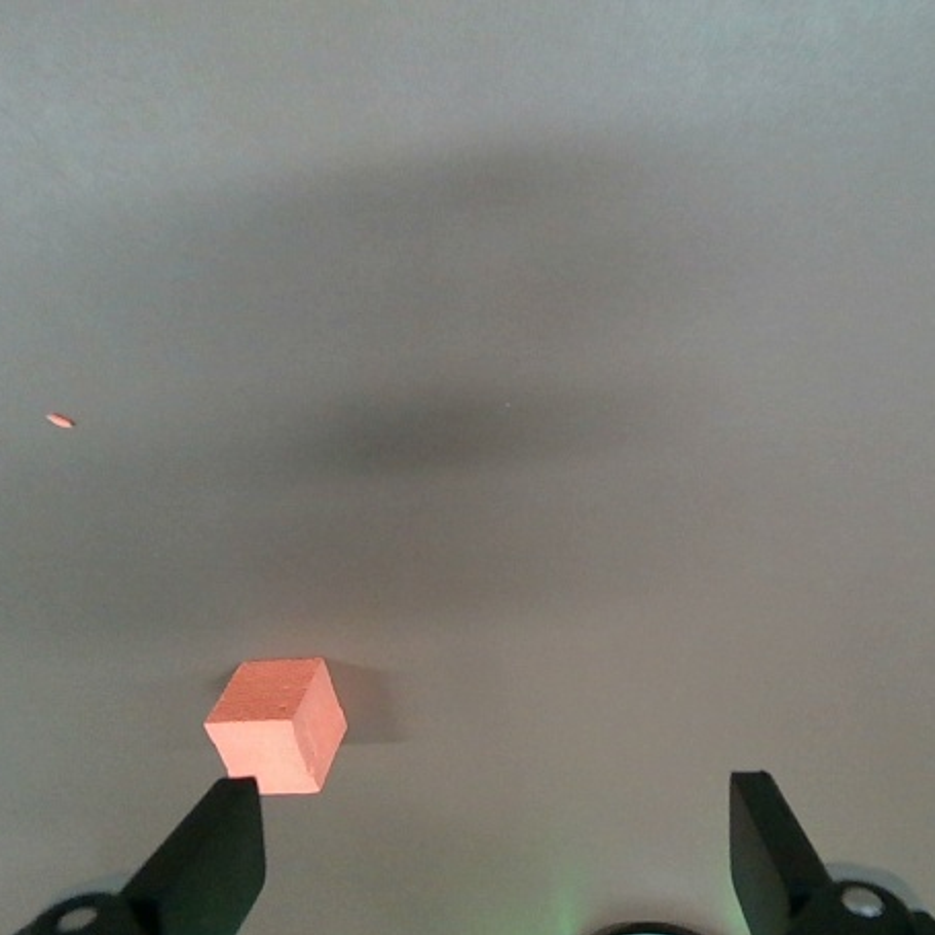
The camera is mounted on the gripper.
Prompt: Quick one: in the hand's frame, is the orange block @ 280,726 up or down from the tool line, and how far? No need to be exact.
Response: down: 12 cm

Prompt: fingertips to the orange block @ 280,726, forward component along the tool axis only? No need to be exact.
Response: approximately 32 cm

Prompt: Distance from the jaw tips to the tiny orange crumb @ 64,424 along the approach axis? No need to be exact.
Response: approximately 32 cm

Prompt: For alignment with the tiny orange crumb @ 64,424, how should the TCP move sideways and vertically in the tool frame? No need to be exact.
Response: left: 28 cm, then up: 7 cm

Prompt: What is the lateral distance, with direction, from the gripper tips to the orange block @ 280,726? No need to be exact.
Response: left: 15 cm

